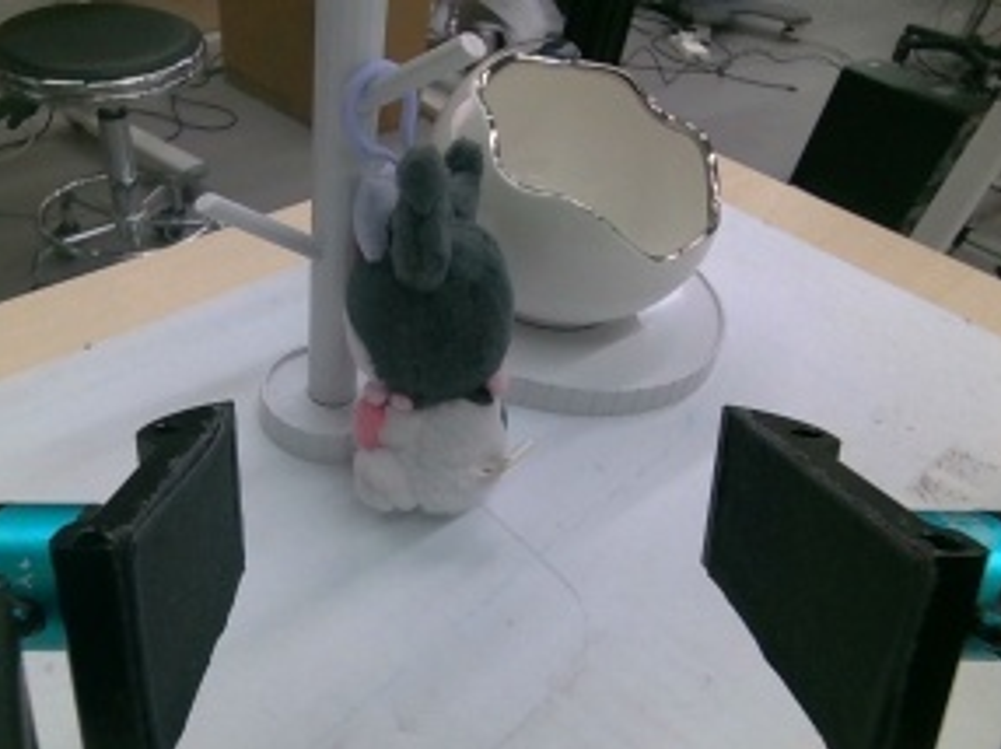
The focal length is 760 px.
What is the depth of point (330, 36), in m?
0.211
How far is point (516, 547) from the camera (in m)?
0.280
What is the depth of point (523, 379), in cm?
32.8
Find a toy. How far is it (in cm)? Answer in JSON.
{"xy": [432, 281], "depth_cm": 22.7}
